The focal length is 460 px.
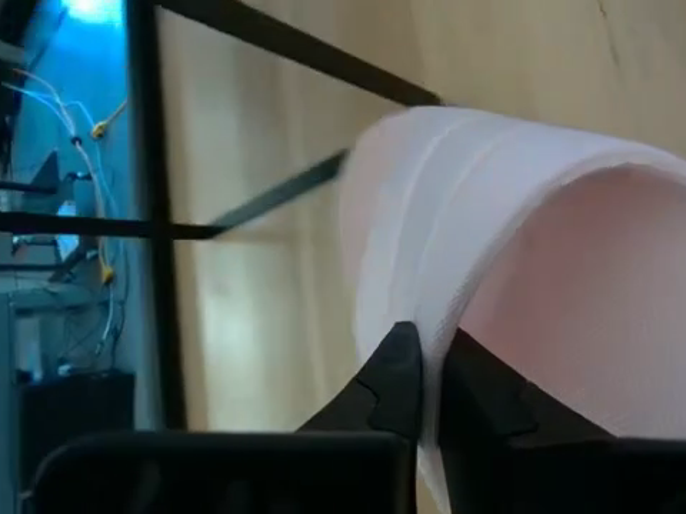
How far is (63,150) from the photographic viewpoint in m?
3.484

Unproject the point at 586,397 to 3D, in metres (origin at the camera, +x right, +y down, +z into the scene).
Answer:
(0.077, 0.044, 0.138)

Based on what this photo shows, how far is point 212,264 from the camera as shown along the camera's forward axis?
32.5 centimetres

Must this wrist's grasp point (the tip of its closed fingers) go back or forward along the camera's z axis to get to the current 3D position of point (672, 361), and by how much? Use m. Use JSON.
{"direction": "forward", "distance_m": 0.022}

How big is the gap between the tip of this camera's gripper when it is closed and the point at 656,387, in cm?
8.1

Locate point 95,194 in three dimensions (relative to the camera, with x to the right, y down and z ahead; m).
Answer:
(-1.581, -0.398, 3.106)

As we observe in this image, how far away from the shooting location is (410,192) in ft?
0.457

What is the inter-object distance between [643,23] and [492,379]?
137mm

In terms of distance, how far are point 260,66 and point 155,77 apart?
0.146 metres

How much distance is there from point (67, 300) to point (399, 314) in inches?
133.92

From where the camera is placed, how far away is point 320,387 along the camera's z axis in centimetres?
24.5

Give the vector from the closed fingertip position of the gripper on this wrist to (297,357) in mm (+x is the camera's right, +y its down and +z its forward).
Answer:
(-44, 36, 150)

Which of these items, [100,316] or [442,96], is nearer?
[442,96]

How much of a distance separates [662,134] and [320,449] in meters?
0.153

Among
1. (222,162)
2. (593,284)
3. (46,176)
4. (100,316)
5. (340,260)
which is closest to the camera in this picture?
(593,284)

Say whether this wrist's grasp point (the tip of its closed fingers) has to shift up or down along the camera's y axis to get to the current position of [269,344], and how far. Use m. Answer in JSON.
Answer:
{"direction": "down", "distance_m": 0.032}

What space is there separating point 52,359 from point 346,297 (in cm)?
327.8

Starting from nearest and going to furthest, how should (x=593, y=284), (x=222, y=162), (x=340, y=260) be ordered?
1. (x=593, y=284)
2. (x=340, y=260)
3. (x=222, y=162)

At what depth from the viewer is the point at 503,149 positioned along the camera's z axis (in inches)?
4.47

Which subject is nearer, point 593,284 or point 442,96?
point 593,284

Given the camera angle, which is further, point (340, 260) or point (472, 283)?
point (340, 260)

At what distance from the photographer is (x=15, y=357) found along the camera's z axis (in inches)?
105.21

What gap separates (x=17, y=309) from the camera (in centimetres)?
288.7

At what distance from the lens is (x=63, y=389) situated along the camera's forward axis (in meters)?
2.552

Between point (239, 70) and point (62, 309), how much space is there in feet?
10.522

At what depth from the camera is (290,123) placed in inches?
10.55

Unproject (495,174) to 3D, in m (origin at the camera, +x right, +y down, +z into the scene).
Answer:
(0.036, -0.019, 0.107)
